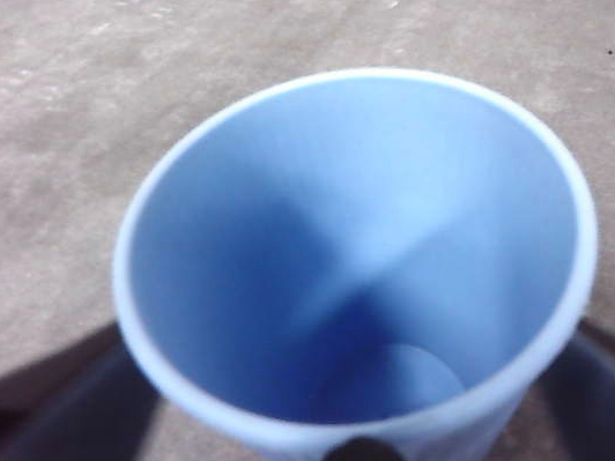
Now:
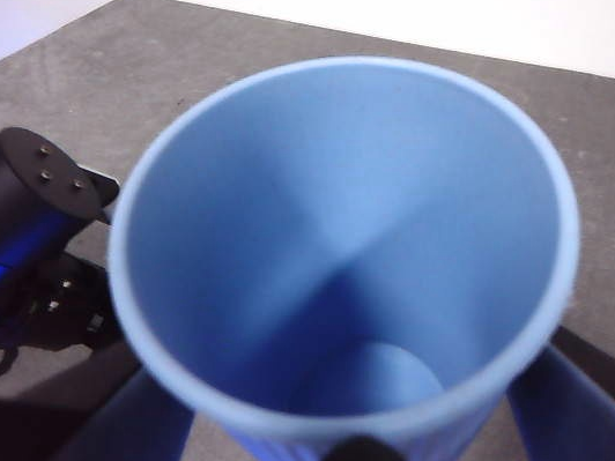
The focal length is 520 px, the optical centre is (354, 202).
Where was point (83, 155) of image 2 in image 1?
out of view
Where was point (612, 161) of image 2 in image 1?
out of view
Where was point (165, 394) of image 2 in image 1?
on the gripper
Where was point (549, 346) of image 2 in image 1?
on the gripper
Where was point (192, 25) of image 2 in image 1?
out of view
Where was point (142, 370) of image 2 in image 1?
on the gripper
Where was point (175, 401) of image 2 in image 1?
on the gripper
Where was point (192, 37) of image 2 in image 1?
out of view
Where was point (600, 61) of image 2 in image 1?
out of view
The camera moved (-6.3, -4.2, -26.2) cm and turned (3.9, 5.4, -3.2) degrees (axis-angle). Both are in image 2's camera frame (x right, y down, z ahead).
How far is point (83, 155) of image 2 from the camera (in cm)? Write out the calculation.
Same point in image 1: out of view, so can't triangulate
Depth by eye ~ 63.1 cm
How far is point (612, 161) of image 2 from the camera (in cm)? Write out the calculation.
Same point in image 1: out of view, so can't triangulate
Depth by eye ~ 60.1 cm
